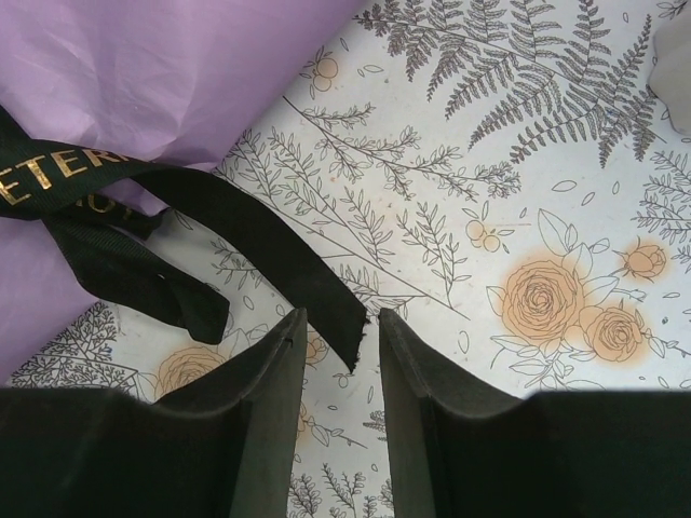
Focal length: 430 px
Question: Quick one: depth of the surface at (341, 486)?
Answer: Looks like 0.20 m.

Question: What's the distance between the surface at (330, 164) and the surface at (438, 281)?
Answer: Around 0.08 m, point to point.

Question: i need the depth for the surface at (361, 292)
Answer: Depth: 0.20 m.

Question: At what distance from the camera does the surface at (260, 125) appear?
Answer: 0.20 m or so.

